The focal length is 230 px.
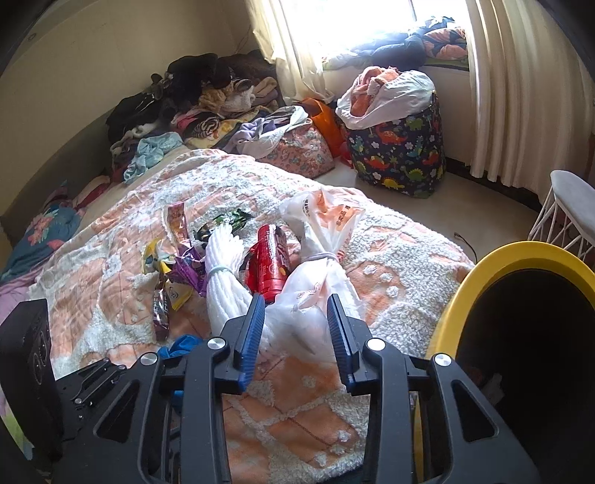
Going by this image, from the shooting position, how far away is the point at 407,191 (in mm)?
1022

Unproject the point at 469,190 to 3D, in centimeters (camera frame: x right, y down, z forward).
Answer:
(94.1, -29.5, 95.4)

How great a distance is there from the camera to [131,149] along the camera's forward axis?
43.63 inches

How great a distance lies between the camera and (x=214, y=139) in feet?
4.64

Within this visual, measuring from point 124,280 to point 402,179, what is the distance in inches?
43.80

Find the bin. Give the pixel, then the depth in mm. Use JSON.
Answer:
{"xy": [480, 268], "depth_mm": 141}

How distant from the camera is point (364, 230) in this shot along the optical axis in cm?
23.8

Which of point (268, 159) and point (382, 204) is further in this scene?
point (268, 159)

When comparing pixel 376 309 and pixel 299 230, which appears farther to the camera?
pixel 299 230

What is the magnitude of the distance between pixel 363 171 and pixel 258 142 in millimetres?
592

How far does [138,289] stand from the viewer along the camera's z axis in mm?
247

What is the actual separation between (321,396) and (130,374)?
130 millimetres

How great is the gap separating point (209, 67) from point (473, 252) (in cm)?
186.3

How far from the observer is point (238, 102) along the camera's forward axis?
1379 millimetres

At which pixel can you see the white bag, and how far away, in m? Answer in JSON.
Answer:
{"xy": [316, 298], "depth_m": 0.140}

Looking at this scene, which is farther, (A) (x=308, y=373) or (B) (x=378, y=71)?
(B) (x=378, y=71)

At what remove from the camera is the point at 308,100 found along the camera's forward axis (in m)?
1.34

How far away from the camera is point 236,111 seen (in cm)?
142.5

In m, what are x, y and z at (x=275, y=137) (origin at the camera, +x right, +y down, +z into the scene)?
(-0.115, -0.590, 1.167)
